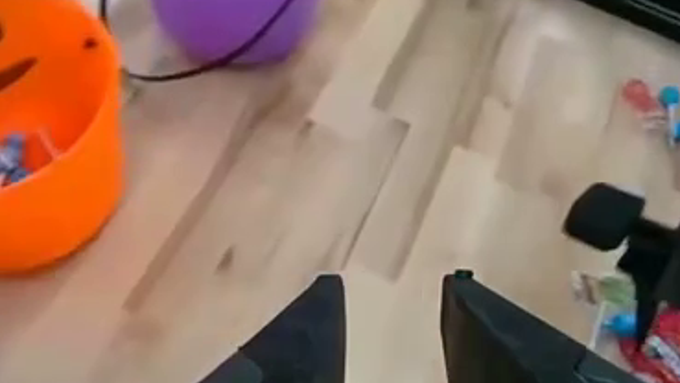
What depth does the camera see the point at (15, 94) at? Roughly 46.2 cm.
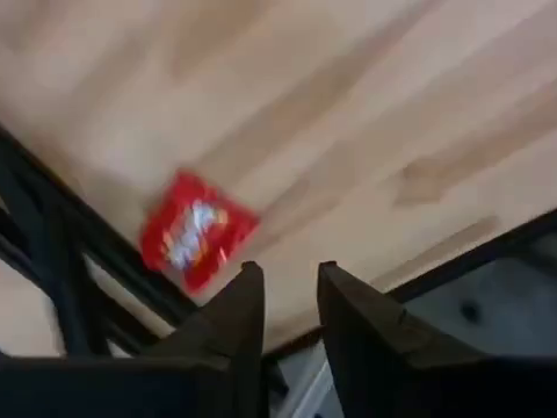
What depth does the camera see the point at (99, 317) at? Roughly 23.7 cm.
